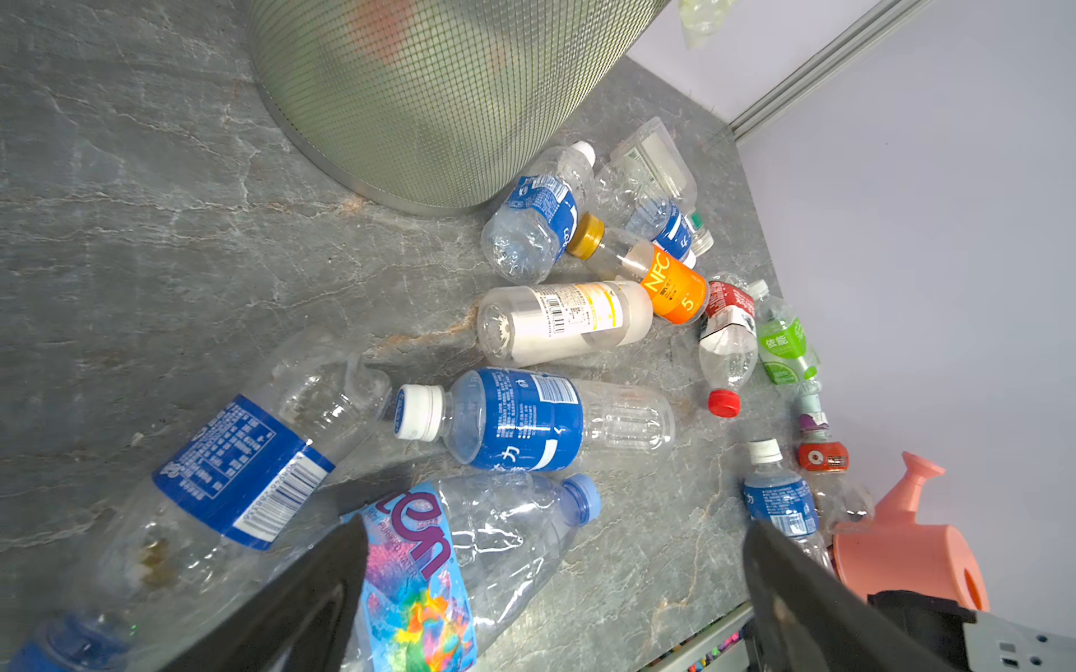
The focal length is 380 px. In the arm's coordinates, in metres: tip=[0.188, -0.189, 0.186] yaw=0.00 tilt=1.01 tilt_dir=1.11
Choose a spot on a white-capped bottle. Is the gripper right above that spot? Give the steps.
White-capped bottle: pixel (543, 323)
Going straight down, the gripper lands at: (390, 524)
Gap right in the picture: about 0.085 m
Gap up in the picture: about 0.120 m
Picture right, in the arm's axes = (cos(yaw), sin(yaw)) = (cos(0.00), sin(0.00)) = (1.000, 0.000)
Picture up, in the arm's axes = (-sin(yaw), cos(yaw)) = (0.000, 1.000)
Move = gap right * picture right + gap up * picture up = 0.085 * (1.000, 0.000) + 0.120 * (0.000, 1.000) = (0.085, 0.120) m
Target = tip + move = (0.188, -0.189) + (0.085, 0.120) = (0.273, -0.069) m
Length of the move = sqrt(0.085^2 + 0.120^2) = 0.147 m
Lined up (within 0.02 m)? 0.147 >= 0.02, so no
